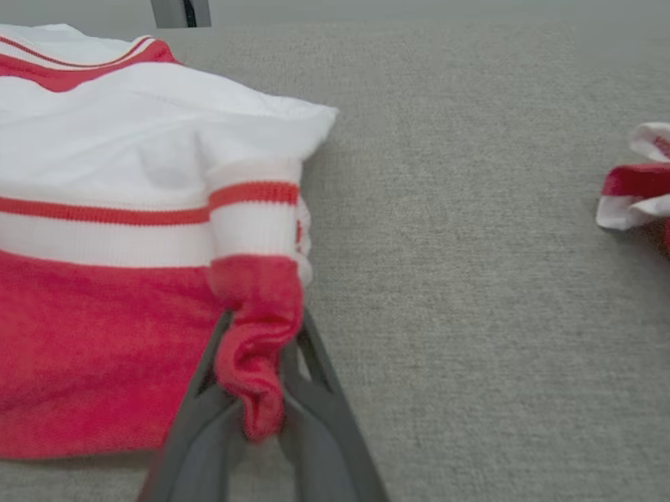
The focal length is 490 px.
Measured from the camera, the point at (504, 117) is 23 centimetres away.
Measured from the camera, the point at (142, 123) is 14 centimetres away.
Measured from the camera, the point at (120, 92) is 15 centimetres away.
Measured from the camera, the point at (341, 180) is 19 centimetres away.
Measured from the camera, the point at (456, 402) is 13 centimetres away.
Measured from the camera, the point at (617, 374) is 14 centimetres away.
